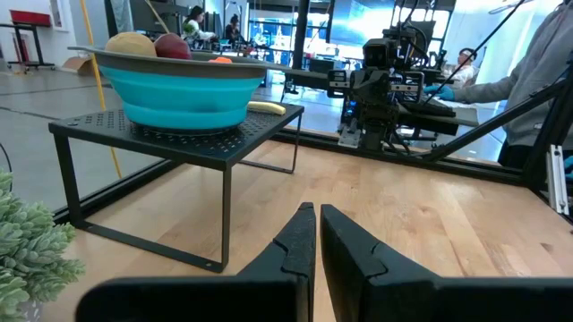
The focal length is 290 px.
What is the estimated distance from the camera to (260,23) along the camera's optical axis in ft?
14.004

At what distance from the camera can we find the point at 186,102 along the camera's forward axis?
28.1 cm

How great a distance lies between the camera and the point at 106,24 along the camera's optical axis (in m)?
4.744

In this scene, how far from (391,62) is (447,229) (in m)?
0.320

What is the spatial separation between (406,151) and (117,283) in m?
0.772

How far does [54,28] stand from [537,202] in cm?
692.0

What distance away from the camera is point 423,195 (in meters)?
0.557

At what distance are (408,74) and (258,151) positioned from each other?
36.2cm

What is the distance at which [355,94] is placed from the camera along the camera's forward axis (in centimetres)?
54.8

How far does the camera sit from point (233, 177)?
21.49 inches

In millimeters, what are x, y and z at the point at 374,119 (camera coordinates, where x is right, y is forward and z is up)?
(212, 713, 110)

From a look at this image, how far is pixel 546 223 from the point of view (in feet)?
1.653

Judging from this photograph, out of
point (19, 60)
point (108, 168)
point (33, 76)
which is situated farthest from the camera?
point (33, 76)

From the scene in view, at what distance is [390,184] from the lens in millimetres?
591

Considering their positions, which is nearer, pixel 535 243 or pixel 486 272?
pixel 486 272

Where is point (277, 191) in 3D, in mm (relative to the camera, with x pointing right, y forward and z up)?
(-20, 511, -49)

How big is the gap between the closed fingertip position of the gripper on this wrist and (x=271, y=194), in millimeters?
392

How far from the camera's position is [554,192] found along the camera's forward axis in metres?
0.575

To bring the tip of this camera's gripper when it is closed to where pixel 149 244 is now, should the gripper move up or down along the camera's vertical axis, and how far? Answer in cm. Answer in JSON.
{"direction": "down", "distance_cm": 7.8}

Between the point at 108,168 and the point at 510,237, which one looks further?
the point at 108,168

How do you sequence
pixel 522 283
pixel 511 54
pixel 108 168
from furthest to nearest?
pixel 511 54 > pixel 108 168 > pixel 522 283

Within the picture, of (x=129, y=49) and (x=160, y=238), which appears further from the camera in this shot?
(x=160, y=238)

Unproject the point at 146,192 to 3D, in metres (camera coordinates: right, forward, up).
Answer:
(-0.226, 0.459, -0.046)

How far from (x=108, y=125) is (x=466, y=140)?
694 millimetres

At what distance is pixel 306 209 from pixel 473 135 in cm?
68.9

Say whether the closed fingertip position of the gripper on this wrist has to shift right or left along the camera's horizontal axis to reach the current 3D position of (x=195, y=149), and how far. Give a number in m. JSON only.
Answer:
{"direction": "left", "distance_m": 0.101}

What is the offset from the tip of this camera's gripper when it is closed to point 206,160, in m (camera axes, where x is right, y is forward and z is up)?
(-0.087, 0.161, 0.022)
